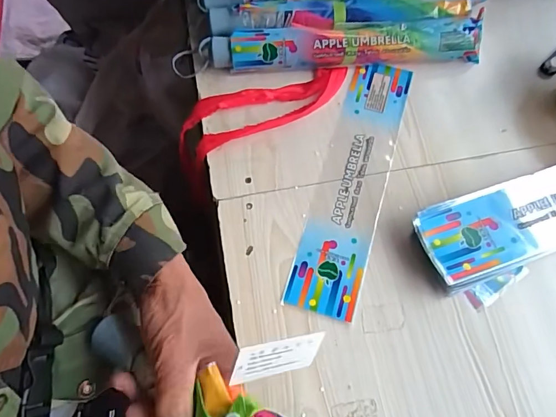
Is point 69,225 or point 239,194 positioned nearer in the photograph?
point 69,225

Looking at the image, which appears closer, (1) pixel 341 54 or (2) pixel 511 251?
(2) pixel 511 251

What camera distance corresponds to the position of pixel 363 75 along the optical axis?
1.791ft

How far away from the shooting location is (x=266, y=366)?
32.6cm

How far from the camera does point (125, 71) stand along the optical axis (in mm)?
891

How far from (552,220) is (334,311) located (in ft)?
0.84

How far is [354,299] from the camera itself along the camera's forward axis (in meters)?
0.45

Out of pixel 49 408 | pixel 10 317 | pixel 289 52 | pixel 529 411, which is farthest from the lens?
pixel 289 52

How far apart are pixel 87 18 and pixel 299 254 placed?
0.87 m

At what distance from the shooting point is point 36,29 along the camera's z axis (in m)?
1.48

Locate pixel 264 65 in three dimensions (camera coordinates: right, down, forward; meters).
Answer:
(-0.017, -0.181, 0.525)

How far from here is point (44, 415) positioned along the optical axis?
1.159ft

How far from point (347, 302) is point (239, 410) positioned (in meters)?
0.18

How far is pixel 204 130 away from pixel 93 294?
22.6cm

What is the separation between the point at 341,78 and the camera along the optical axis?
1.780ft

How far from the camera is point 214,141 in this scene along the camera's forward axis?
50.6cm

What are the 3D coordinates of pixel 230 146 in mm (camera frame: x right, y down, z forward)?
(-56, -75, 504)

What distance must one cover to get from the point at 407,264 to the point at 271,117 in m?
0.24

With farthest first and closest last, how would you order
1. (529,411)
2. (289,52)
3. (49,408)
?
(289,52), (529,411), (49,408)

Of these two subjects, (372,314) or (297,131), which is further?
(297,131)

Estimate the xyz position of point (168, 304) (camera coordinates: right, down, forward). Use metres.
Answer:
(-0.089, 0.077, 0.344)

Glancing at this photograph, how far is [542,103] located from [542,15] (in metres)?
0.15

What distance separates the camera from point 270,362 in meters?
0.33
